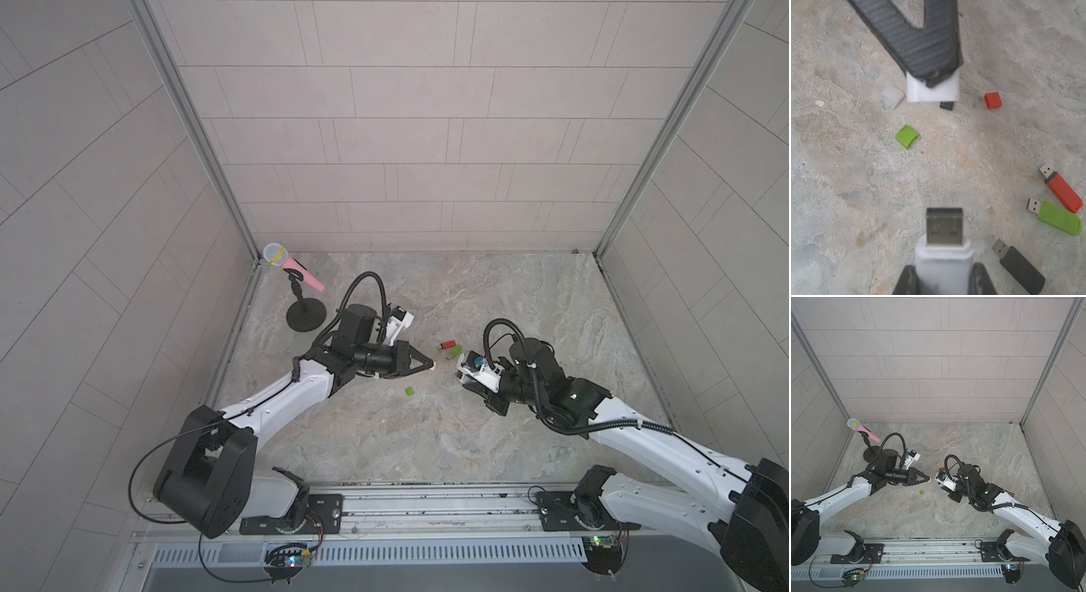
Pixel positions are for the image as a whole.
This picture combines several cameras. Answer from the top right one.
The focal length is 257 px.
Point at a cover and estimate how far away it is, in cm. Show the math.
Pixel: (933, 91)
Edges: (906, 87), (959, 85)
Apparent size = √((959 − 906)² + (87 − 85)²) = 53 px
True size ≈ 1.8 cm
Depth = focal length × true size / apparent size = 257 × 1.8 / 53 = 8.7 cm
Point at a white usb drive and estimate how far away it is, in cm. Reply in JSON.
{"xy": [943, 266], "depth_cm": 8.3}
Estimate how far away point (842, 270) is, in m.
0.216
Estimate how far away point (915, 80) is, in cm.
8.7
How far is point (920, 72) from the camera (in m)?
0.085
